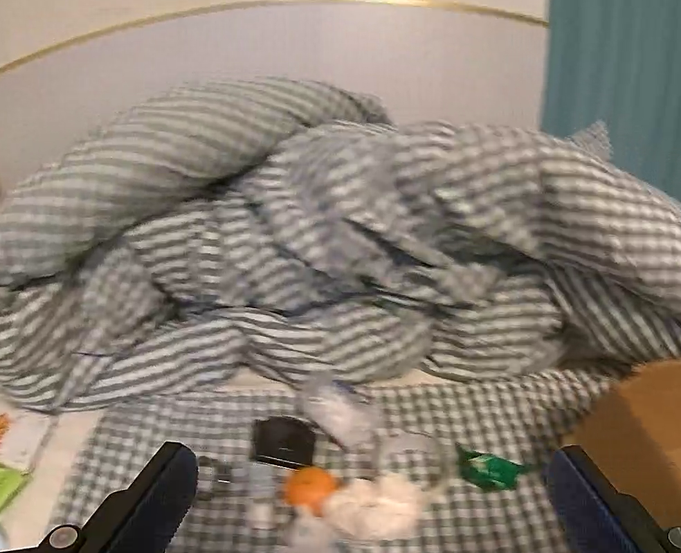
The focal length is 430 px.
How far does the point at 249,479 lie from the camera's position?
0.421m

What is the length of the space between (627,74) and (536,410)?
1430 millimetres

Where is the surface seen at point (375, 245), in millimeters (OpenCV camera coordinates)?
(38, -34, 470)

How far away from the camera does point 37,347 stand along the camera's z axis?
0.412 m

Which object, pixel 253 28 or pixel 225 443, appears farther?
pixel 253 28

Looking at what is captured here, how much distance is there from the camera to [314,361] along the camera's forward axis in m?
0.525

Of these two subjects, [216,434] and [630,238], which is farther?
[216,434]

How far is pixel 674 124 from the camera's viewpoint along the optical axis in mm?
1289

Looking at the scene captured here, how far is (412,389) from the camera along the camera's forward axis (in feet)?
1.743

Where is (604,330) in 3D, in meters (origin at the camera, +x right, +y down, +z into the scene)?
(0.318, 0.058, 0.443)

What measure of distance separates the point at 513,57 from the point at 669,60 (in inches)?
29.52

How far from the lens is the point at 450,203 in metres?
0.441

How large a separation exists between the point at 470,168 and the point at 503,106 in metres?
0.994

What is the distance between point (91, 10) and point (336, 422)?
141.0cm

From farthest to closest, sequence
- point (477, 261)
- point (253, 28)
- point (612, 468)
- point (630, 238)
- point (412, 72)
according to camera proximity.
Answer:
1. point (412, 72)
2. point (253, 28)
3. point (477, 261)
4. point (630, 238)
5. point (612, 468)

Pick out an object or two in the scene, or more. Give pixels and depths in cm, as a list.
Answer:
- heaped striped duvet (333, 254): 46.7 cm
- green wrapper (488, 467): 39.4 cm
- black case (284, 439): 43.3 cm

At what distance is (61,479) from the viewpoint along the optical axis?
0.404m

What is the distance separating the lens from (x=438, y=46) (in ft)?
3.746
